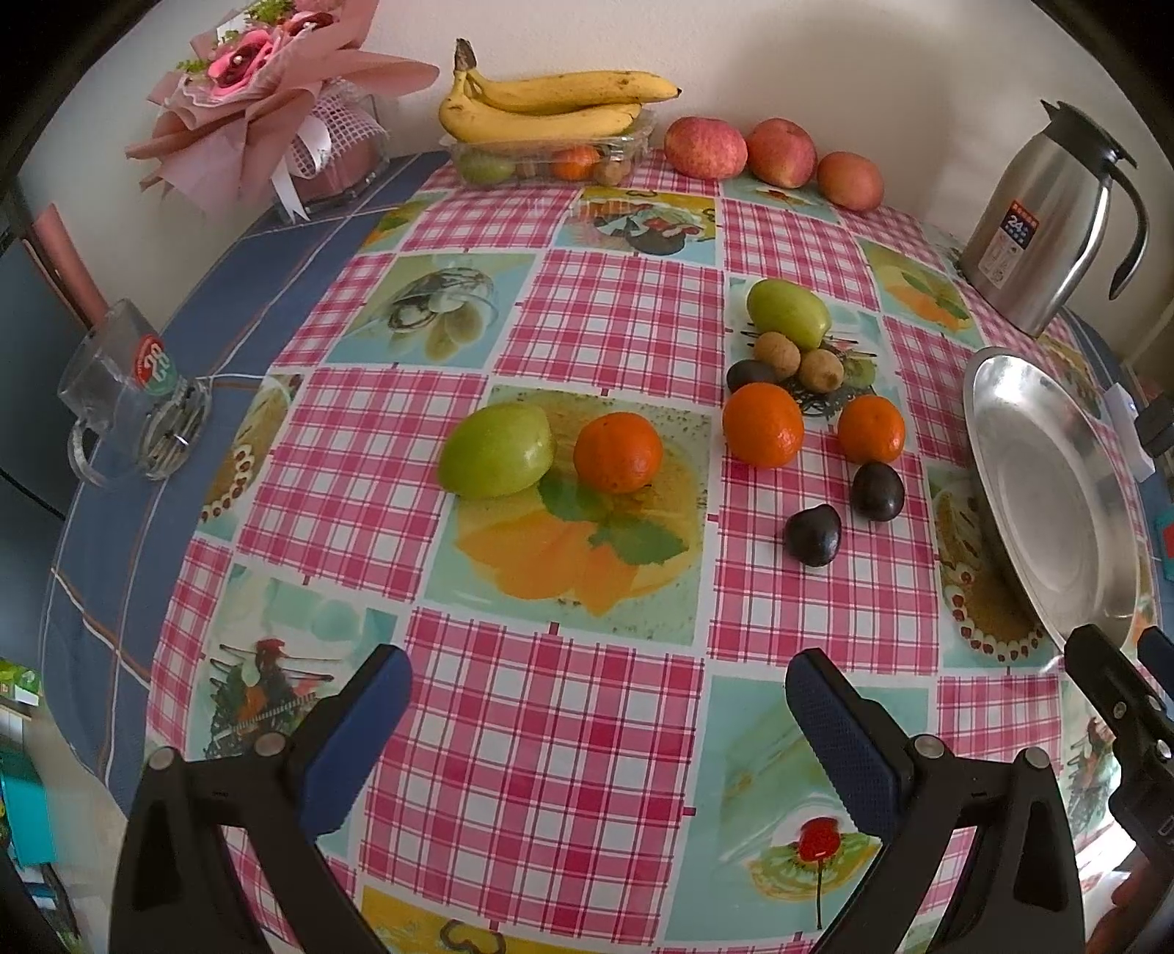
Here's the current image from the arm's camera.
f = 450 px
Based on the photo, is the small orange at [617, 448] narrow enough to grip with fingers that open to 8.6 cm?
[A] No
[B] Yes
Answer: B
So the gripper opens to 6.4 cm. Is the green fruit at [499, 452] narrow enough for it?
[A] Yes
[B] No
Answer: A
